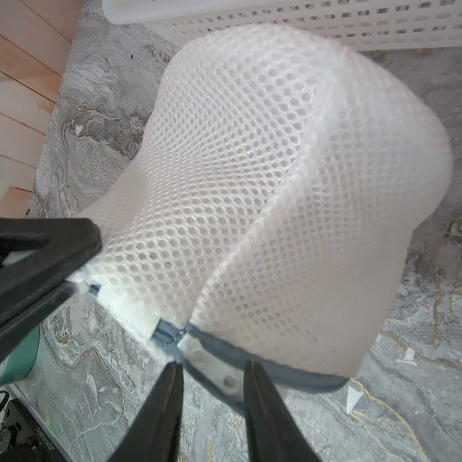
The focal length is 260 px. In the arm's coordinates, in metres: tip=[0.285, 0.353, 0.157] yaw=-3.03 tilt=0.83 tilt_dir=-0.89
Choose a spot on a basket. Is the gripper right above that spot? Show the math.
Basket: pixel (372, 24)
Going straight down, the gripper lands at: (303, 327)
Gap right in the image ≈ 0.070 m
Gap up in the image ≈ 0.201 m
Image right, in the arm's axes = (cos(yaw), sin(yaw)) = (cos(-3.03), sin(-3.03)) = (-0.994, -0.111)
Image up, in the arm's axes = (-sin(yaw), cos(yaw)) = (0.111, -0.994)
Move = gap right * image right + gap up * image up = 0.070 * (-0.994, -0.111) + 0.201 * (0.111, -0.994) = (-0.047, -0.208) m
Target = tip + move = (0.285, 0.353) + (-0.047, -0.208) = (0.238, 0.145) m
Distance to move = sqrt((-0.047)^2 + (-0.208)^2) = 0.213 m
Lined up (within 0.02 m)? 0.213 >= 0.02, so no
